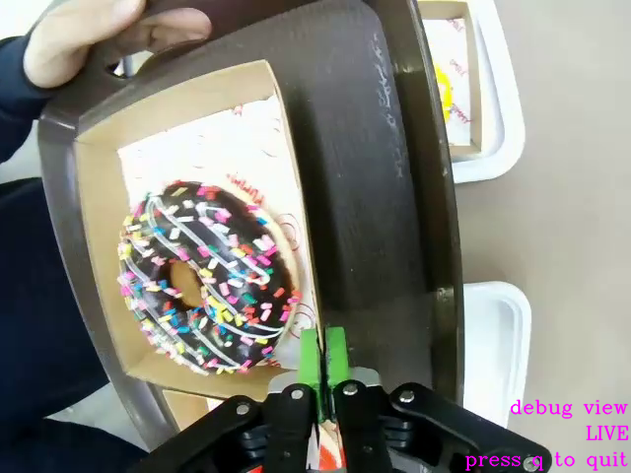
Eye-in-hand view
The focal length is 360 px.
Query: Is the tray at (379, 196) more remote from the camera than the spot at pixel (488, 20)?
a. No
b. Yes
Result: a
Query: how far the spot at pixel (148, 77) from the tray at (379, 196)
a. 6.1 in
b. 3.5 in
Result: a
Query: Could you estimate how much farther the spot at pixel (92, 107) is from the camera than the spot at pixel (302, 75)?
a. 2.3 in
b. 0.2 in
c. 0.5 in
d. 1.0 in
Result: a
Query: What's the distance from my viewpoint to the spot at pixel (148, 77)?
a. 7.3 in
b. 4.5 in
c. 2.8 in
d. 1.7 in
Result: a
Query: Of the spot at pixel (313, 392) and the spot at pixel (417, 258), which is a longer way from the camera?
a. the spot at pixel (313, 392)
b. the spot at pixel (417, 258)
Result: b
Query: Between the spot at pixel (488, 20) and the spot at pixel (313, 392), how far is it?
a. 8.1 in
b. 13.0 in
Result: b
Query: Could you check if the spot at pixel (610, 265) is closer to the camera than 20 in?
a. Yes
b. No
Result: a
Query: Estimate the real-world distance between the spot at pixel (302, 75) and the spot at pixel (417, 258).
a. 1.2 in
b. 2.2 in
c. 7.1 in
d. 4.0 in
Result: d
